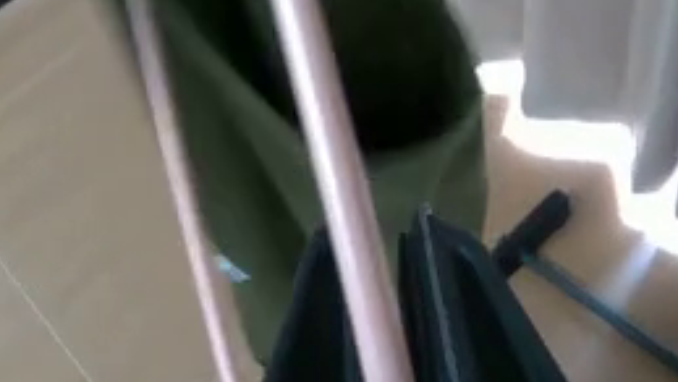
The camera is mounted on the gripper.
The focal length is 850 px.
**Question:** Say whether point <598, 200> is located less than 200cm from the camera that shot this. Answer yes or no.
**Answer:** Yes.

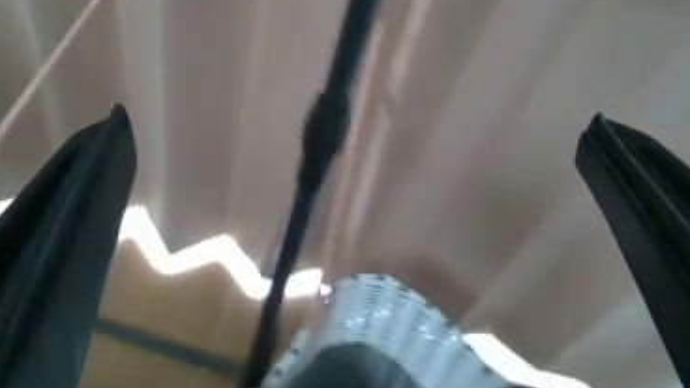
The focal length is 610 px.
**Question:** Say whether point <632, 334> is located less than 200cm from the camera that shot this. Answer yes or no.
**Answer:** Yes.

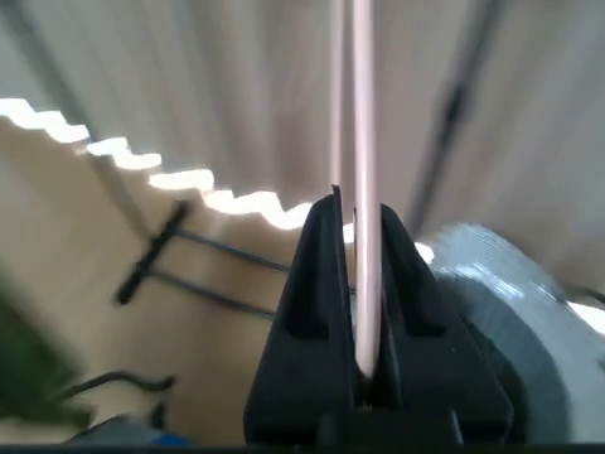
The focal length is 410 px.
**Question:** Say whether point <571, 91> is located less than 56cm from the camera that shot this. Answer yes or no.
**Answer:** No.

